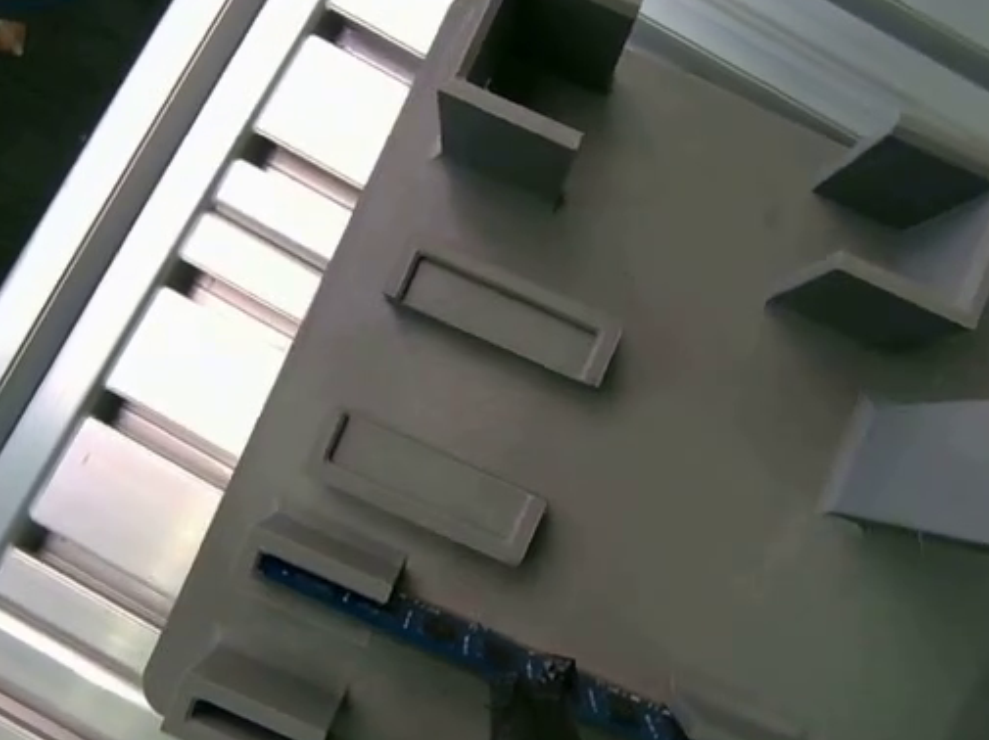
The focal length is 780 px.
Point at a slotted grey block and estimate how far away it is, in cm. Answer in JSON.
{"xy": [470, 296], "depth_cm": 19.1}
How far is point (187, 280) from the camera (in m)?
0.209
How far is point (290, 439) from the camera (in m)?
0.199
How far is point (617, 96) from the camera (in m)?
0.204
